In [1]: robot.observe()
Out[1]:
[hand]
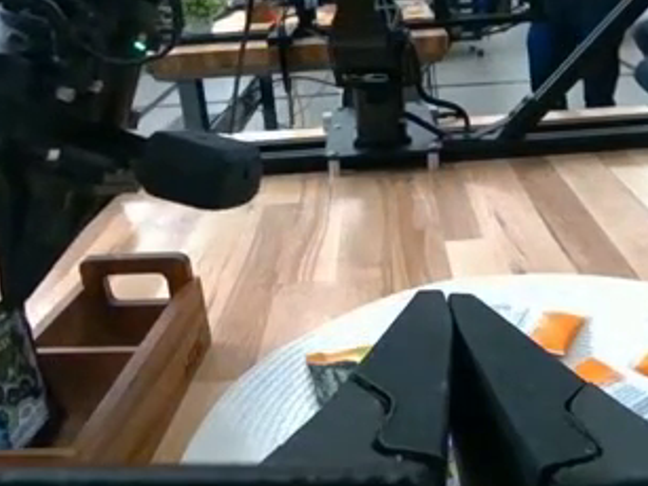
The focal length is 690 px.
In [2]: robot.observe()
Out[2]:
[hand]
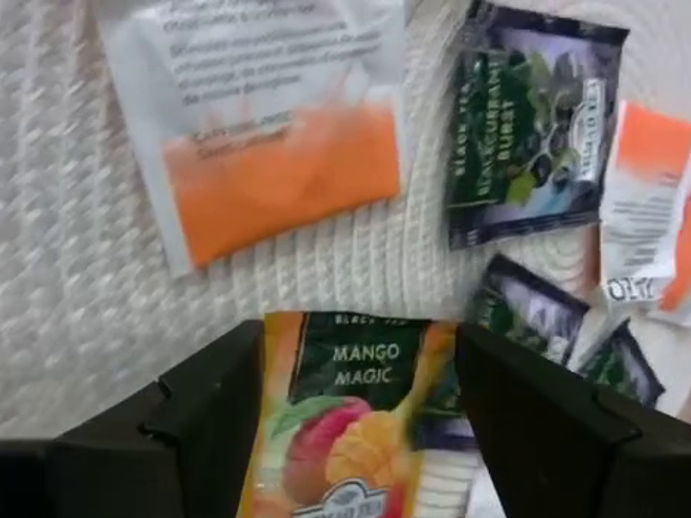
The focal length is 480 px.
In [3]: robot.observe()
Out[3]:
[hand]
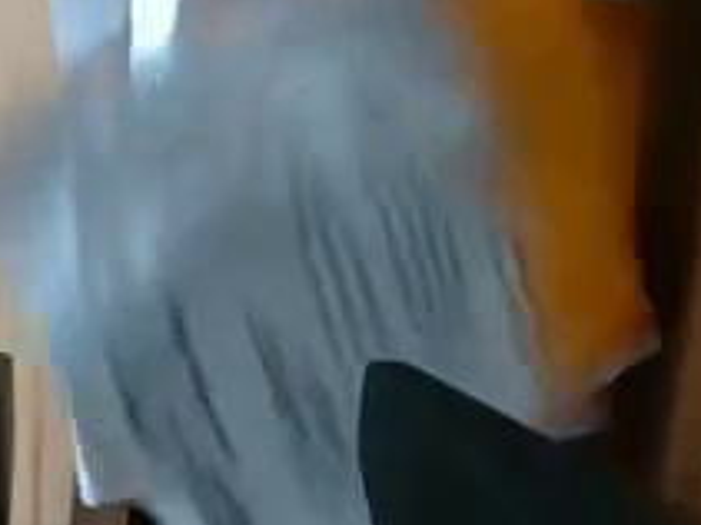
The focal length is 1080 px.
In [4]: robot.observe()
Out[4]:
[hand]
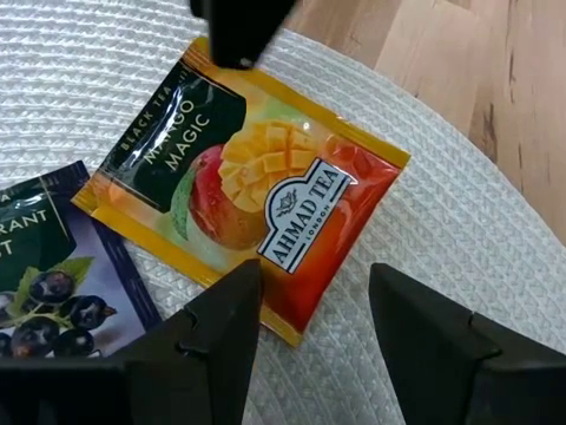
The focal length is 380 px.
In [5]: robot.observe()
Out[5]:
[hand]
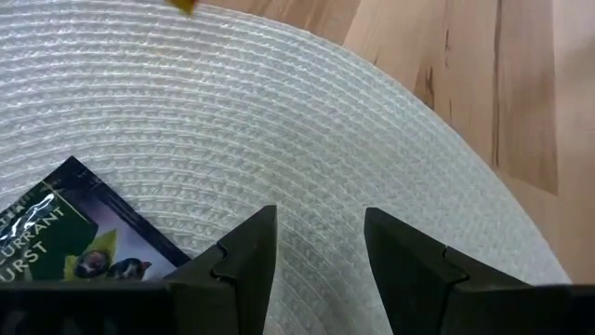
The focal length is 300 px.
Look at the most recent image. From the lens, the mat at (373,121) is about 14.4 cm away.
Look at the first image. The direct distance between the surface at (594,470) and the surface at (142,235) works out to 63.0 cm.
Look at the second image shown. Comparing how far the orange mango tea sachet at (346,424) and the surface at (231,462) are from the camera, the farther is the orange mango tea sachet at (346,424).
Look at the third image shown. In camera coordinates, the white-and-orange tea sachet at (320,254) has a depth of 11.1 cm.
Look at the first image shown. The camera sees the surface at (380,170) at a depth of 74.7 cm.
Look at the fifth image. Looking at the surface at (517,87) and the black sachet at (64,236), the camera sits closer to the black sachet at (64,236).
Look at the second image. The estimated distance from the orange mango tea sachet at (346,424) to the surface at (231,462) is 5.2 cm.
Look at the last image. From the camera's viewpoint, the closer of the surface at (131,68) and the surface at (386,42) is the surface at (131,68).
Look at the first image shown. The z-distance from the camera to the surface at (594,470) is 5.6 cm.
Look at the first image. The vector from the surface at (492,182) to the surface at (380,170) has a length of 12.9 cm.
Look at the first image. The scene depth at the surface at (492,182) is 68.0 cm.
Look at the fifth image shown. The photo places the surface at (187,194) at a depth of 11.2 cm.
